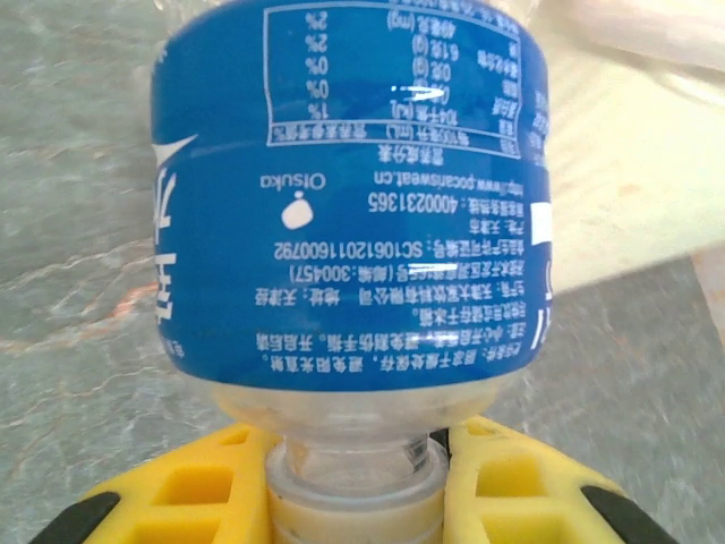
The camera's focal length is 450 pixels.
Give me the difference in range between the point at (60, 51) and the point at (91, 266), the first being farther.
Approx. 37 mm
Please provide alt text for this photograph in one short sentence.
A yellow gripper holds an inverted plastic bottle with a blue label above a grey-green, marble-like surface.
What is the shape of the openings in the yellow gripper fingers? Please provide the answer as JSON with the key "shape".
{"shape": "roughly rectangular"}
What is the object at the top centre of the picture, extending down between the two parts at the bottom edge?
An upside-down plastic drink bottle
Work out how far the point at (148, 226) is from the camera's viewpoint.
Approx. 266 mm
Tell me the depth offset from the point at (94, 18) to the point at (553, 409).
Approx. 67 mm
